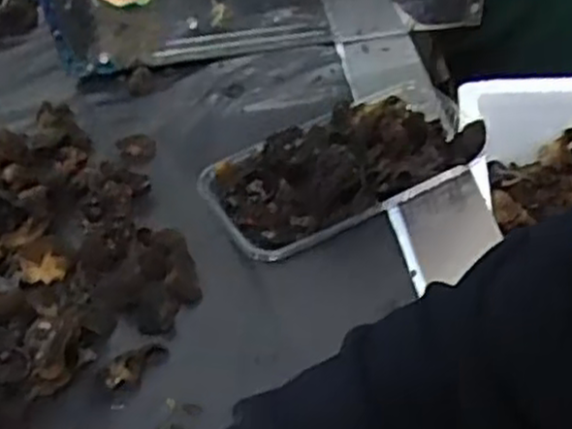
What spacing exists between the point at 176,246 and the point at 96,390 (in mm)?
130

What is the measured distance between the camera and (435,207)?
64.0cm

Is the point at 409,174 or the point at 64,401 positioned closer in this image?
the point at 64,401

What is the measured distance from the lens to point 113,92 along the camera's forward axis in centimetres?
79.9

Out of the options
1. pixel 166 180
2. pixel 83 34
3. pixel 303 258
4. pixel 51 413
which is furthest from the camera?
pixel 83 34

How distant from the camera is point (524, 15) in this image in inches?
38.67

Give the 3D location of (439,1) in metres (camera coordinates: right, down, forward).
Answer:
(0.165, -0.226, 0.826)

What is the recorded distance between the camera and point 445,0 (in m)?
0.821

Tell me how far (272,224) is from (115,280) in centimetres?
12.9

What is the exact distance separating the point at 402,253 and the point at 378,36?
316 mm

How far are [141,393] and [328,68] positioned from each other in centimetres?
40.0

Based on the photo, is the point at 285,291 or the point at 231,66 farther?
the point at 231,66

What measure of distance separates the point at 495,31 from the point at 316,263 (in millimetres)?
539

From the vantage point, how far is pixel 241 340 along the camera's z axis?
54.9cm

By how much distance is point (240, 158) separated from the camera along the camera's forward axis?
0.669 m

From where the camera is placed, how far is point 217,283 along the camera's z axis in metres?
0.591

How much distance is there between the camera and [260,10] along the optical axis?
0.813m

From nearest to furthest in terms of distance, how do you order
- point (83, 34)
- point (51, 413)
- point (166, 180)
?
point (51, 413) → point (166, 180) → point (83, 34)

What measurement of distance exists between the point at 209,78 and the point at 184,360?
348mm

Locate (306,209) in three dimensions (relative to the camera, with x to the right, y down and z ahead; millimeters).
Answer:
(17, -4, 623)

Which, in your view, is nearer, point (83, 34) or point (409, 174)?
point (409, 174)

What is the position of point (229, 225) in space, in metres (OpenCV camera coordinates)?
(-0.045, 0.010, 0.623)

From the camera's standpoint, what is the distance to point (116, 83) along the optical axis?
805 mm
